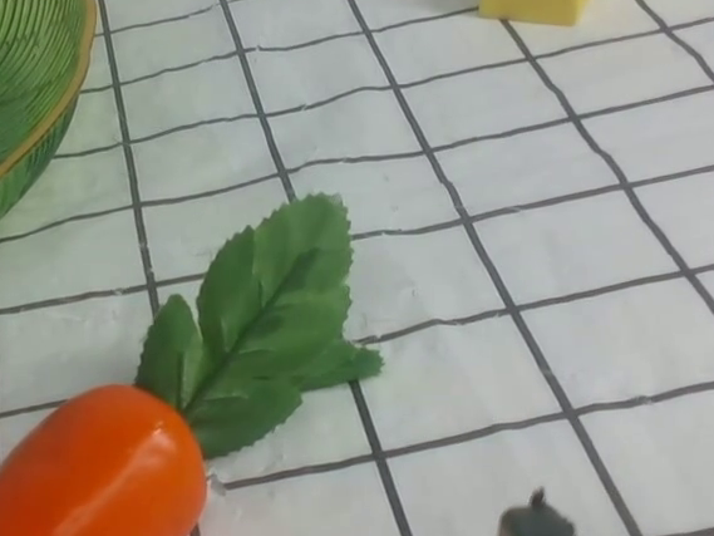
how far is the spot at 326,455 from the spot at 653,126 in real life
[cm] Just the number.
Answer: 15.8
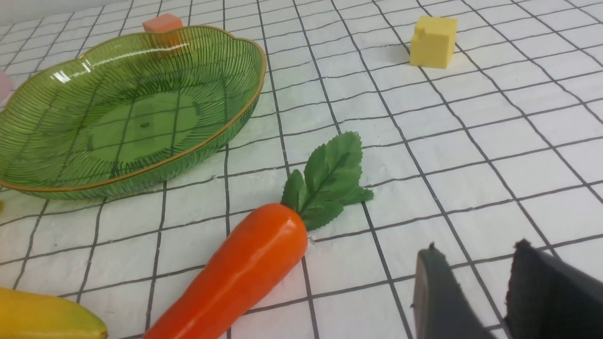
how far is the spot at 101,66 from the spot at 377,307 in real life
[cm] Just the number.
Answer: 37.7
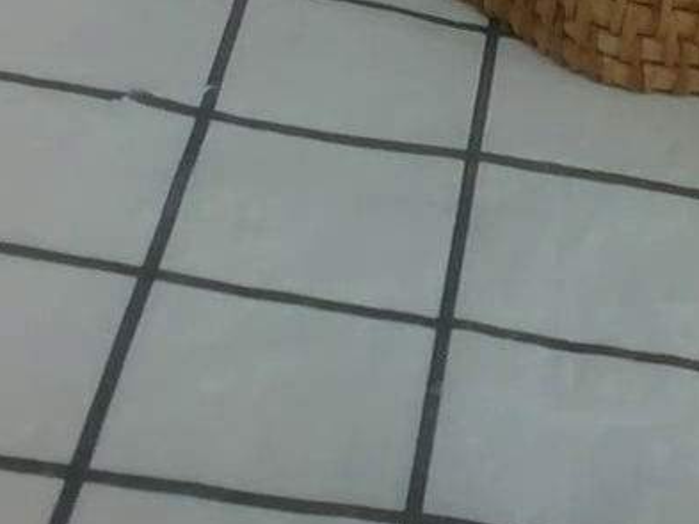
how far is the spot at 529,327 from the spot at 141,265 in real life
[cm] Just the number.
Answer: 6.2
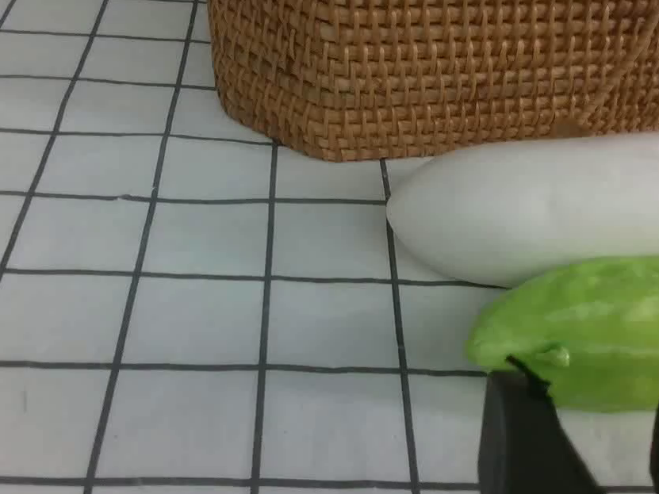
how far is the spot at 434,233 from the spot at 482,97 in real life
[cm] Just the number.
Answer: 7.9
